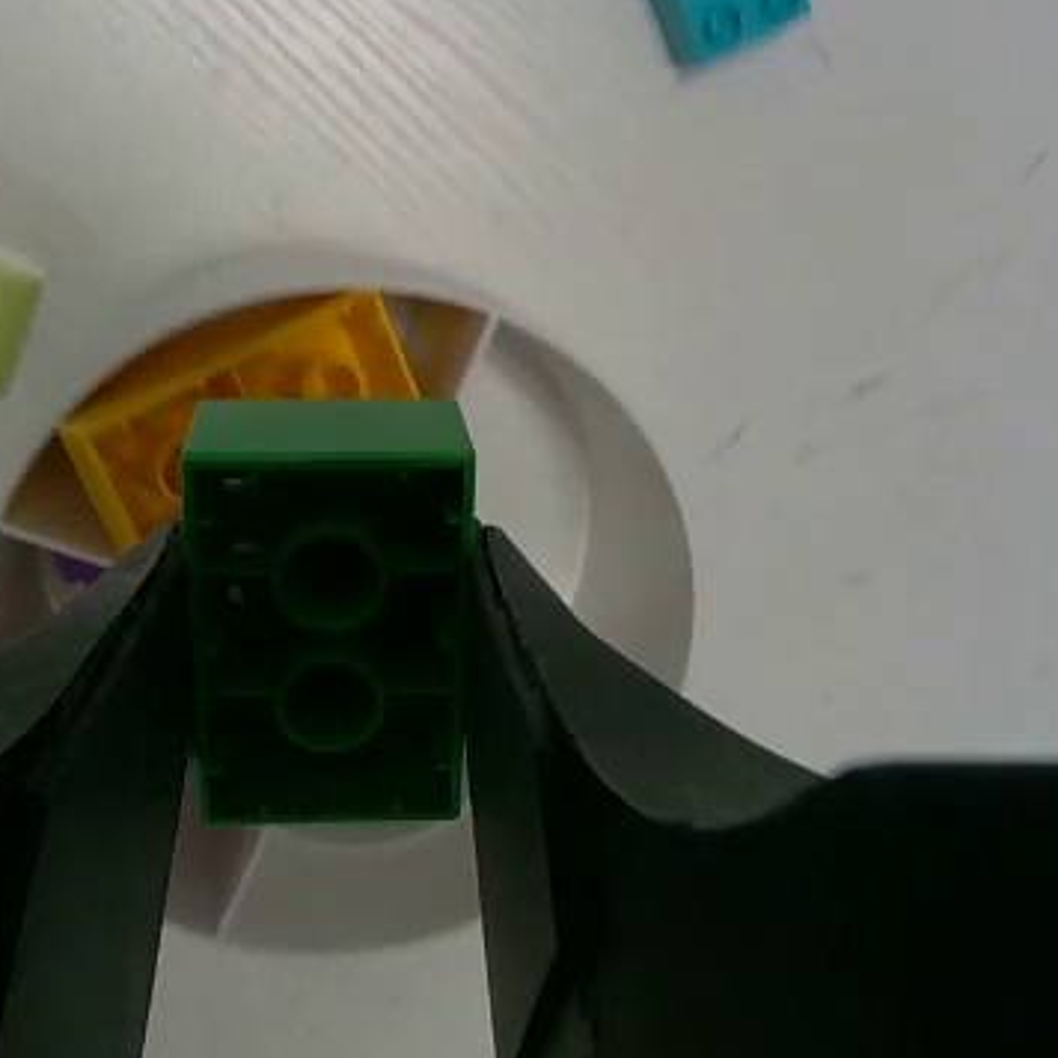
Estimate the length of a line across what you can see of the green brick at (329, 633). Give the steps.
Actual size ≈ 5.0 cm
Edges: (329, 402), (329, 818)
Apparent size = 818 − 402 = 416 px
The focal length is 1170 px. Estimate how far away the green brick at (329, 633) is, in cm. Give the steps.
Distance = focal length × actual size ÷ apparent size = 1170 × 5.0 ÷ 416 = 14.1 cm
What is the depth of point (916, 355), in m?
0.341
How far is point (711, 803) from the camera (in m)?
0.039
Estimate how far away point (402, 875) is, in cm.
26.9
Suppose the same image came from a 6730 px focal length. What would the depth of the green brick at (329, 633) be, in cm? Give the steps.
Distance = focal length × actual size ÷ apparent size = 6730 × 5.0 ÷ 416 = 80.9 cm
